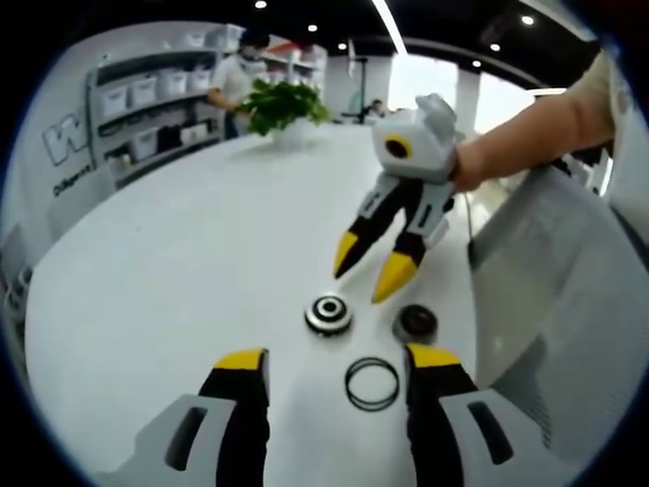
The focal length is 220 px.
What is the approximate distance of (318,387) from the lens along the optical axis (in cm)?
14.8

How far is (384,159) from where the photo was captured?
199 millimetres

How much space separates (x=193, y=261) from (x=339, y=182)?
0.349 metres

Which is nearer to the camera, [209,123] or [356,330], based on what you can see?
[356,330]

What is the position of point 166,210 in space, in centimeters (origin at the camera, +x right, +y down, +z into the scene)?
(-37.7, -8.9, 38.2)

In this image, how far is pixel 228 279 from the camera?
0.235 metres

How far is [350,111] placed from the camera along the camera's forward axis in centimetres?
177.9

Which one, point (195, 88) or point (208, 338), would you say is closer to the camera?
point (208, 338)

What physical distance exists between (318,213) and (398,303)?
207mm

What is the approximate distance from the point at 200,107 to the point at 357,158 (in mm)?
2427

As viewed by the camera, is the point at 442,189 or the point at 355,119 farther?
the point at 355,119

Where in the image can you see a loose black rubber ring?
[350, 384]

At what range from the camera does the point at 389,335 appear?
18.7 centimetres

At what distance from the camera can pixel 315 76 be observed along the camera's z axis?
316.4cm

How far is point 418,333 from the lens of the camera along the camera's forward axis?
0.166m

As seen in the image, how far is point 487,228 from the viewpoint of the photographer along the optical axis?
27.3 centimetres

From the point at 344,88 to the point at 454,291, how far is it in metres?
5.065

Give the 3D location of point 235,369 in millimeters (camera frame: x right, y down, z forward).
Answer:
(-44, 55, 80)
